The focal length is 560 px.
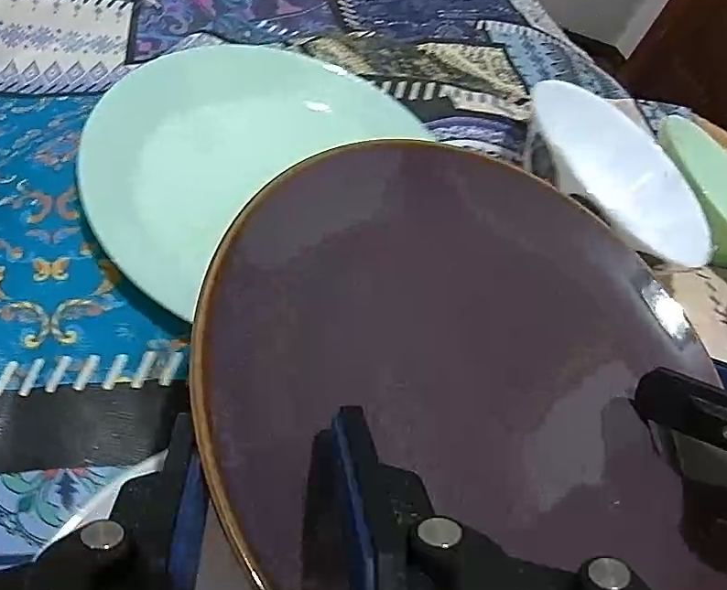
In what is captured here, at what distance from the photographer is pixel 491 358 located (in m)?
0.165

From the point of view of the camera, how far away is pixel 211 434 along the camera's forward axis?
0.107 metres

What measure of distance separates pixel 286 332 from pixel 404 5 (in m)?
0.493

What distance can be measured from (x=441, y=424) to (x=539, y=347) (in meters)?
0.050

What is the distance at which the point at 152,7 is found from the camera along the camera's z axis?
0.393 meters

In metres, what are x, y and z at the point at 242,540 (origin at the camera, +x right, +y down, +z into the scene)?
(-0.022, 0.048, 0.100)

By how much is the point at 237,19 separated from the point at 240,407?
0.386m

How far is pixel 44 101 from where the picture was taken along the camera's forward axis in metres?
0.318

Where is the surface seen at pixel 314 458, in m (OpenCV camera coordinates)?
(-0.010, 0.037, 0.122)

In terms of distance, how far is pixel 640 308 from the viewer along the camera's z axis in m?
0.202

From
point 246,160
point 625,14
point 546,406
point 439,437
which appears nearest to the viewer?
point 439,437

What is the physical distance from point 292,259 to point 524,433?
3.30 inches

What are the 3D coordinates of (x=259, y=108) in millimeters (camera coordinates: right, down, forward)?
(-53, -98, 279)

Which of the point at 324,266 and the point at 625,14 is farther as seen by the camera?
the point at 625,14

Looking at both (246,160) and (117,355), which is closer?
(117,355)

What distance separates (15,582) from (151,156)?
8.02 inches

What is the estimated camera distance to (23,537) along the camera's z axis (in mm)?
139

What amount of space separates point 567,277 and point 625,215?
0.188 m

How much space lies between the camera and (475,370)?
16.0 centimetres

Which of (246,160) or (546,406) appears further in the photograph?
(246,160)

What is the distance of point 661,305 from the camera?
0.204 m

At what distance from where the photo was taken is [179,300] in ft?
0.622

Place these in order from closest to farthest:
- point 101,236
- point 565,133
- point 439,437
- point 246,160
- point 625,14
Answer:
point 439,437 → point 101,236 → point 246,160 → point 565,133 → point 625,14
